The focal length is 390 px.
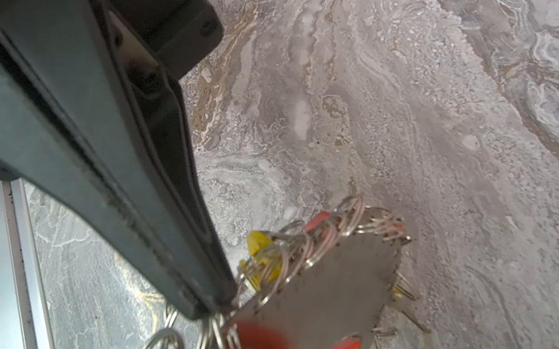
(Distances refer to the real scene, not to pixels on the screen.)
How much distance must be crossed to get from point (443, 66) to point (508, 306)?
0.158 meters

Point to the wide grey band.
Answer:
(333, 287)

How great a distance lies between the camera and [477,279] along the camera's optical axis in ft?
0.789

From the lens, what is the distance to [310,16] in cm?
34.0

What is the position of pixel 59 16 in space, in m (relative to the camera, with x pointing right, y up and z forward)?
(-0.049, 0.033, 0.079)

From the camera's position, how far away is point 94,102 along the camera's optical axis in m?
0.080

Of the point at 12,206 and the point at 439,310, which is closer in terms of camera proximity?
the point at 439,310

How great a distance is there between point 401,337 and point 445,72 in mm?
177

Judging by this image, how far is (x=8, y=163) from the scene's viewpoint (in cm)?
8.0

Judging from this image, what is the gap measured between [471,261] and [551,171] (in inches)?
2.96

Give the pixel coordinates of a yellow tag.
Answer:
[258,247]

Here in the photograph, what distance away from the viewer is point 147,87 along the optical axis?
119 mm

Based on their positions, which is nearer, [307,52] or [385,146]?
[385,146]

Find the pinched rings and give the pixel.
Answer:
(222, 336)

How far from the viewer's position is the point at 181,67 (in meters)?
0.139

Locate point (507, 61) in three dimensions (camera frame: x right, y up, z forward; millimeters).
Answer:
(160, 77, 294)

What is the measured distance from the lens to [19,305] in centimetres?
27.2

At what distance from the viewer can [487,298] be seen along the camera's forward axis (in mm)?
236

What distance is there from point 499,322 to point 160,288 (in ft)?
0.693

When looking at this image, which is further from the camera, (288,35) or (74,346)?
(288,35)
